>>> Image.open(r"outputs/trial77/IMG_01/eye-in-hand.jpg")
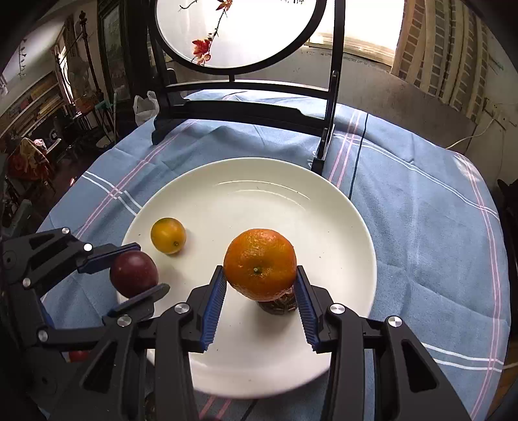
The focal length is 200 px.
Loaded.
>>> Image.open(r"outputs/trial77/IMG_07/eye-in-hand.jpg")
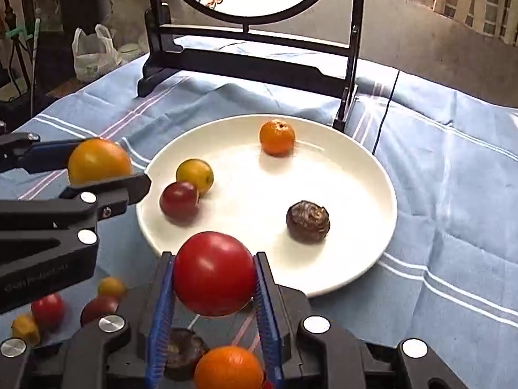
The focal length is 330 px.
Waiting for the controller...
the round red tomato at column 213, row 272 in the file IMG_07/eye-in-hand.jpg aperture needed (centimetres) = 2.8
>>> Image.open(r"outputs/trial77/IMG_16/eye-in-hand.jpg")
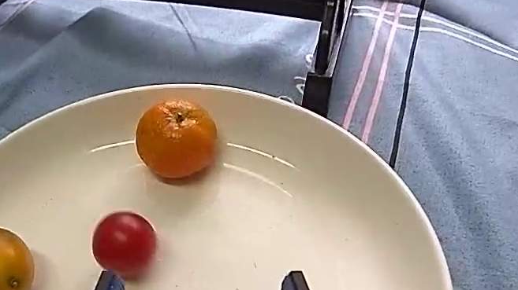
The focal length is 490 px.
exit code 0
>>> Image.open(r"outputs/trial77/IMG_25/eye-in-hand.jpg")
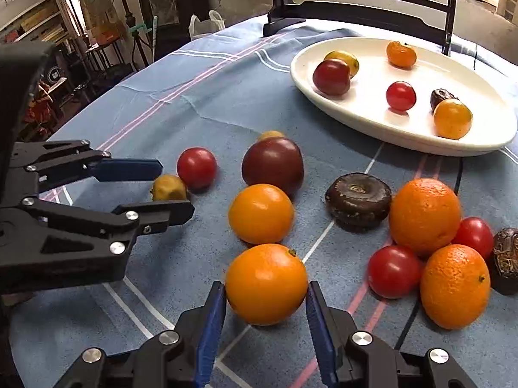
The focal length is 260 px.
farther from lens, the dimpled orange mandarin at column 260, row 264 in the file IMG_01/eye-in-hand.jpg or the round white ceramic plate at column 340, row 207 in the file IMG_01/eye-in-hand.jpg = round white ceramic plate
